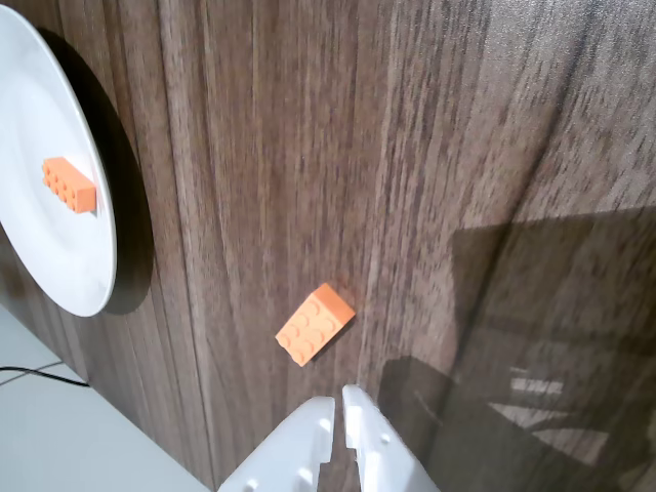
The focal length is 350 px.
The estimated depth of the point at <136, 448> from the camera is 35.1 cm.
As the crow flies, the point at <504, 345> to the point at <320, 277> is 6.5 cm.
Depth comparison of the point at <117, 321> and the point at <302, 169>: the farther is the point at <117, 321>.
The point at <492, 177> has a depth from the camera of 9.3 cm.
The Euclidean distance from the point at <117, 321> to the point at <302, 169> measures 21.3 cm.
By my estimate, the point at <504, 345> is 10.5 cm from the camera.
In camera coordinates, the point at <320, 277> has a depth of 13.8 cm.
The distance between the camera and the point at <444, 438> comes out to 12.8 cm.
